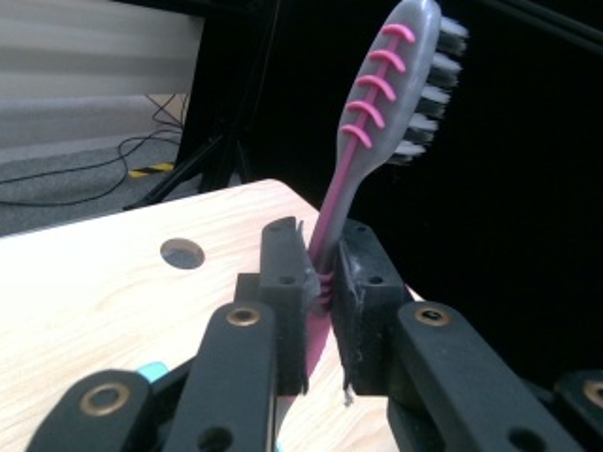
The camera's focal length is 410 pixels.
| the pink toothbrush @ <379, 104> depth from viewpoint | 8.6 centimetres |
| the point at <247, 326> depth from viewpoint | 6.8 centimetres |
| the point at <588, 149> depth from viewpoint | 88.4 centimetres |
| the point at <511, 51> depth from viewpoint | 93.3 centimetres |
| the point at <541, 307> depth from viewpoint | 100.4 centimetres |
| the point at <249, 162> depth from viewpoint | 154.5 centimetres |
